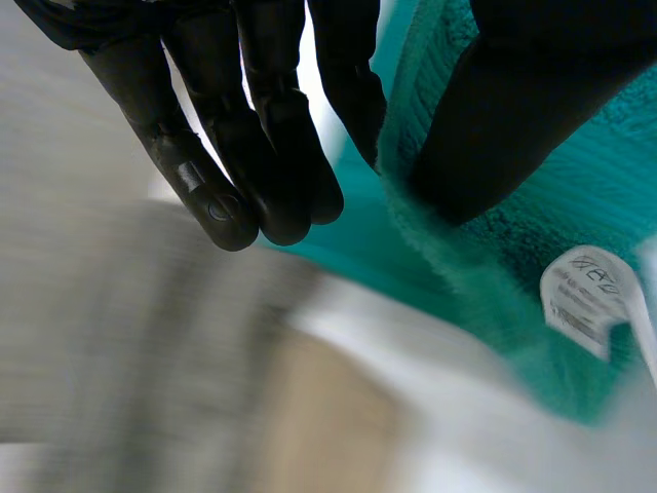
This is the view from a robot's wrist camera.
### Please report the distance between the lens and the spot at (250, 414). [inches] Roughly is fine. Answer in a sentence.
The estimated depth of the spot at (250, 414) from the camera is 10 inches.

### What's the camera's distance to the spot at (175, 376)? [inches] Roughly is fine. Answer in a sentence.
Relative to the camera, the spot at (175, 376) sits at a depth of 12 inches.

### Which is farther out, the spot at (218, 318) or the spot at (567, 478)? Answer in a sentence.
Out of the spot at (218, 318) and the spot at (567, 478), the one further from the camera is the spot at (218, 318).

### Need to know if the spot at (391, 438) is further from the camera than the spot at (503, 460). (yes/no)
yes

### distance camera the spot at (256, 428)
[inches] Roughly is fine. Answer in a sentence.
The distance between the lens and the spot at (256, 428) is 10 inches.

